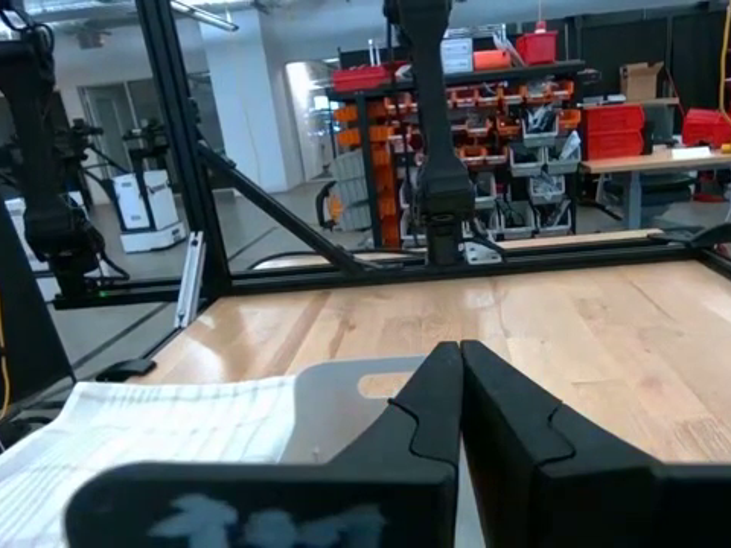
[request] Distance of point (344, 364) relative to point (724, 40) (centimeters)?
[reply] It's about 420.9 centimeters.
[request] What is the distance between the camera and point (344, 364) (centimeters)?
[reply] Around 34.8 centimeters.
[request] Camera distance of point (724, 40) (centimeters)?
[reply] Roughly 323.0 centimeters.
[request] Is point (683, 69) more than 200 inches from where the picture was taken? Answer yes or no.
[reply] no
